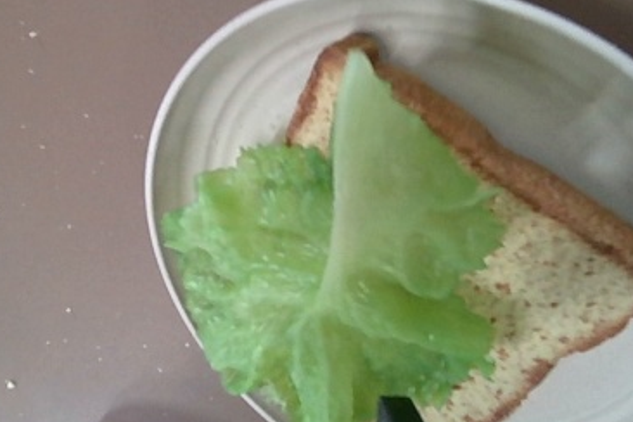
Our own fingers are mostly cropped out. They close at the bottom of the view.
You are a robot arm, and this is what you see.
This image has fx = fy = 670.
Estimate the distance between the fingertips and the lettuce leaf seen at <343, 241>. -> 5.8 centimeters.
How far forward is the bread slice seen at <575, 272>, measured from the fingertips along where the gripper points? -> 2.2 centimeters.
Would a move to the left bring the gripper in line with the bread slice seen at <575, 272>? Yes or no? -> No.
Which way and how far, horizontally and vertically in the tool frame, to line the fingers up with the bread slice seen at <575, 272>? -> Right: 10.6 centimeters; up: 2.8 centimeters.
